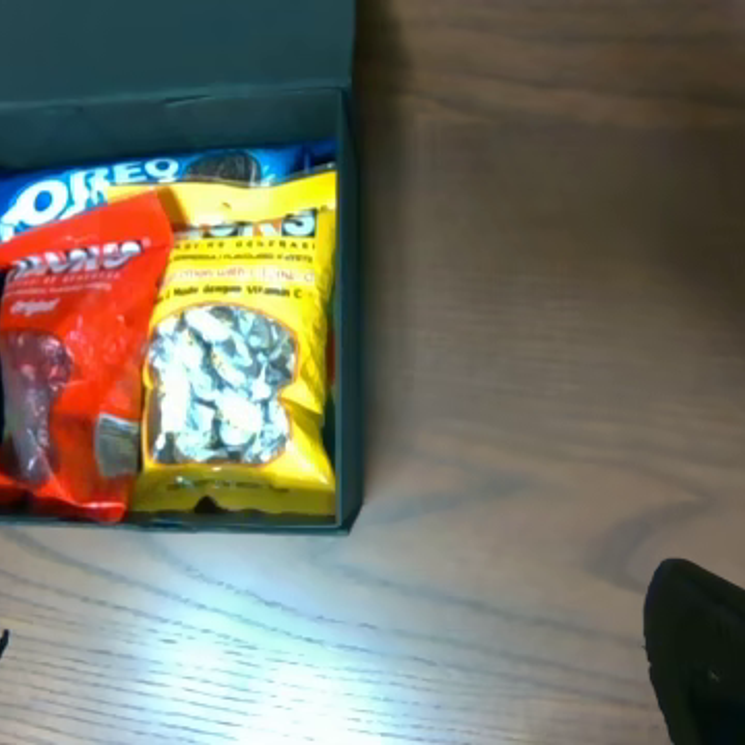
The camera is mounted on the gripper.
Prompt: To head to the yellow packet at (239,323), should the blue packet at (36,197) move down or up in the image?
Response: down

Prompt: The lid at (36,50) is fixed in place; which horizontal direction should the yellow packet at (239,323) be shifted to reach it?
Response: left

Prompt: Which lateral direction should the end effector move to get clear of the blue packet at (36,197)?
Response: right

